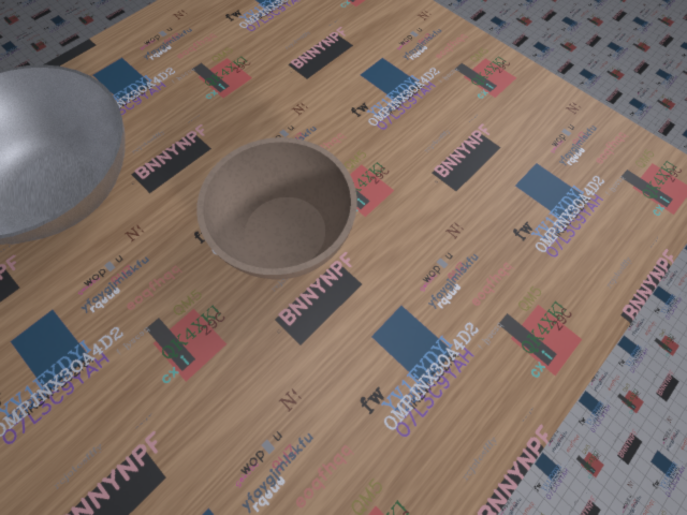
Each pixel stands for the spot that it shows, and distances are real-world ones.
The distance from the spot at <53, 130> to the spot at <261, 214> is 21.7 cm.
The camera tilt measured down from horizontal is 66 degrees.
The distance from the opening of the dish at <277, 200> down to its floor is 5.1 cm.
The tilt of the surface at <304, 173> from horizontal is 66 degrees.
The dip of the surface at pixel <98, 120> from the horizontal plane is 52 degrees.
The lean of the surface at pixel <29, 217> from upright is 81 degrees.
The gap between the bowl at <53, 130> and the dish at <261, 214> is 7.1 cm.
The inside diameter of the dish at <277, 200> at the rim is 11.1 cm.
